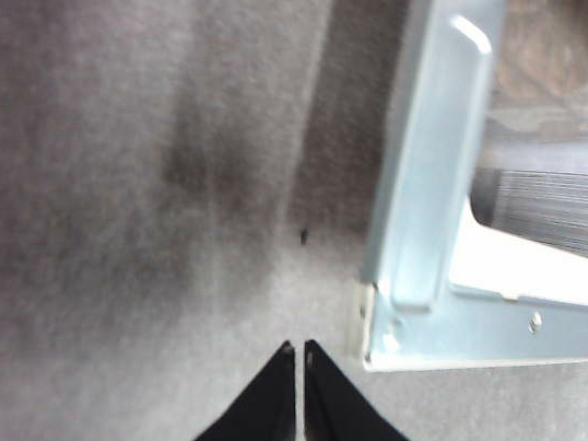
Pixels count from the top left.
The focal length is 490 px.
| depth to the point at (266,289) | 6.1 in |
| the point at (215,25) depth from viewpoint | 5.3 in |
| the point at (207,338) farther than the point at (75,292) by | 0.9 in |
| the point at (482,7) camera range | 4.9 in |
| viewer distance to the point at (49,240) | 4.5 in |
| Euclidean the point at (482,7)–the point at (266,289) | 3.8 in |
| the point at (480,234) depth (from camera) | 5.8 in |
